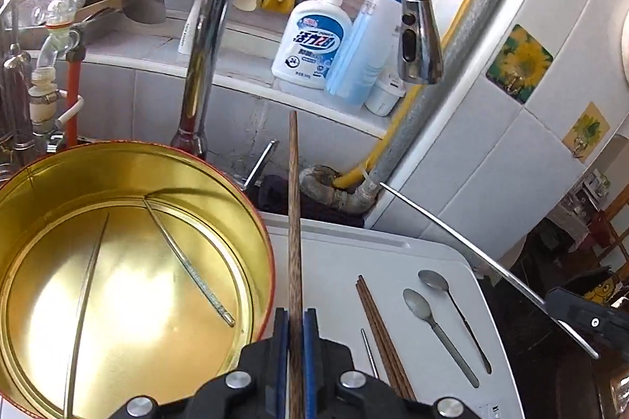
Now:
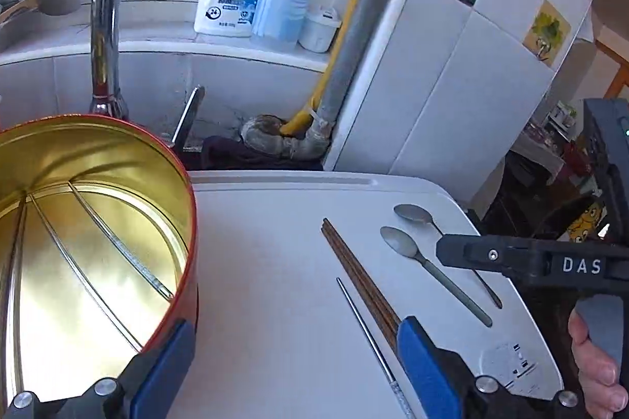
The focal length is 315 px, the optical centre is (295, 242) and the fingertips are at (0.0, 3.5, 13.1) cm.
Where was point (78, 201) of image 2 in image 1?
[151, 218]
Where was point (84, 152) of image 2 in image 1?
[163, 175]
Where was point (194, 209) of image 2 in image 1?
[272, 259]
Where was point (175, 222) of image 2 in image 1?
[241, 259]
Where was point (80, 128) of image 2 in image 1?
[166, 158]
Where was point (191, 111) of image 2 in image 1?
[264, 160]
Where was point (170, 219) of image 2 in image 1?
[236, 254]
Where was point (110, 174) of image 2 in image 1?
[183, 198]
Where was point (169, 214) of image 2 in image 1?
[236, 250]
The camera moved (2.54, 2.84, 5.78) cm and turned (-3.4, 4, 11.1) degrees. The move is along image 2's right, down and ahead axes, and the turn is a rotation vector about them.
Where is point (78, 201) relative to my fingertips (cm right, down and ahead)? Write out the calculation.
In image 1: (151, 218)
Lens distortion: too large to triangulate
Estimated depth ≈ 25.1 cm
Right of the camera ≈ -21.0 cm
Down from the camera ≈ -3.9 cm
From the fingertips = (right, down, depth) - fingertips = (-21.0, -3.9, 25.1) - (0.0, 3.5, 13.1) = (-21.0, -7.4, 12.0) cm
Between the fingers? no
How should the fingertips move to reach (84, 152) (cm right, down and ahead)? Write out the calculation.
In image 1: (163, 175)
Lens distortion: too large to triangulate
Estimated depth ≈ 24.3 cm
Right of the camera ≈ -20.1 cm
Down from the camera ≈ -8.6 cm
From the fingertips = (right, down, depth) - fingertips = (-20.1, -8.6, 24.3) - (0.0, 3.5, 13.1) = (-20.1, -12.1, 11.2) cm
Between the fingers? no
